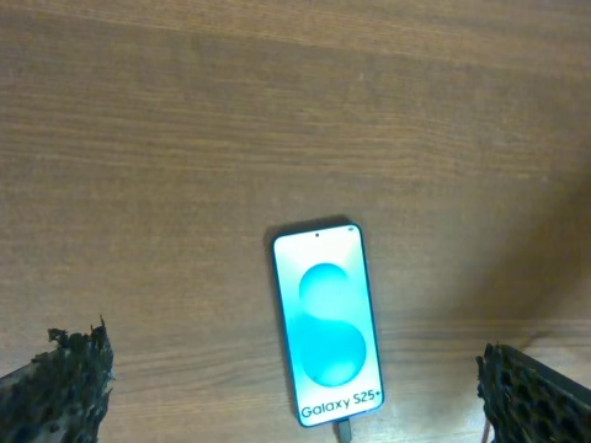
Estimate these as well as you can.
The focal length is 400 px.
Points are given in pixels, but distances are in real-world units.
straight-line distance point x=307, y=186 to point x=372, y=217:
6.3 cm
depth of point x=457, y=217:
36.0 cm
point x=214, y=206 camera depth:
31.0 cm
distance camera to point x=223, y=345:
31.2 cm
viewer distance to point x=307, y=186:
32.7 cm
